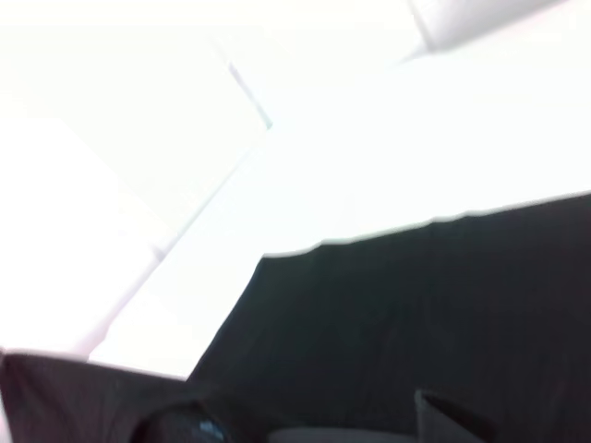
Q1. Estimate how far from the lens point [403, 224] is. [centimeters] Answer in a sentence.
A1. Seen from the camera, point [403, 224] lies at a depth of 61.2 cm.

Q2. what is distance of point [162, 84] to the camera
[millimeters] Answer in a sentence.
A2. The z-distance from the camera to point [162, 84] is 1073 mm.

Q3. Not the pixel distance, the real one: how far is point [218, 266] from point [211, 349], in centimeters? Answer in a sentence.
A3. In the real scene, point [218, 266] and point [211, 349] are separated by 20.4 cm, point to point.

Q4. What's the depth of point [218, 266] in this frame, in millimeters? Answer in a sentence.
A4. From the viewpoint of this photo, point [218, 266] is 835 mm away.

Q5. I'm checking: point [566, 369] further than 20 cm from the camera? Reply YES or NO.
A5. YES

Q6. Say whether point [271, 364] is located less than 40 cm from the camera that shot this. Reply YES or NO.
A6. NO

